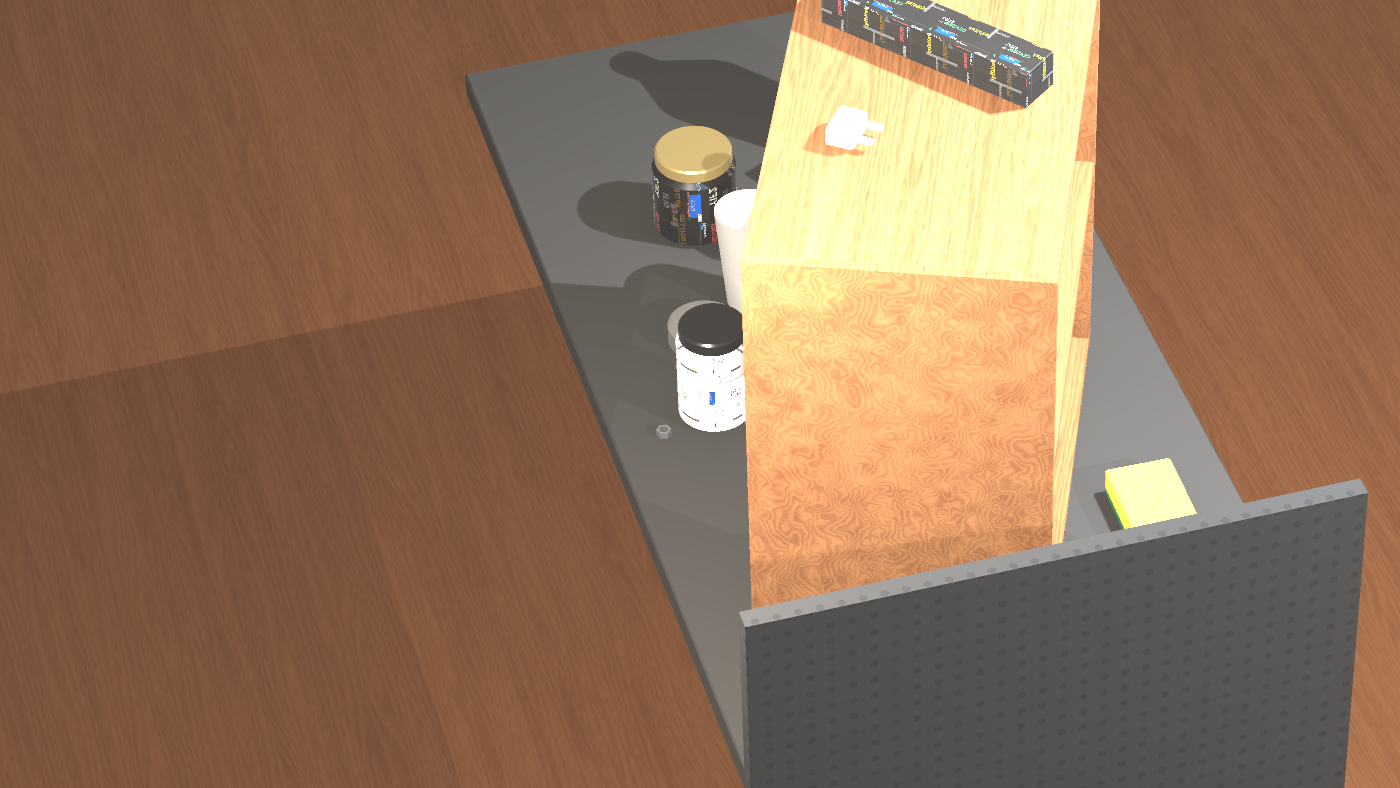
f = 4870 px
What's the camera's distance to the charger @ 850,128 in metres? ~4.33 m
Hey, which is nearer the camera, the spot at pixel 437,115 or the spot at pixel 1061,489? the spot at pixel 1061,489
how far between the sponge @ 1147,493 and the jar @ 711,367
[metres] ~0.44 m
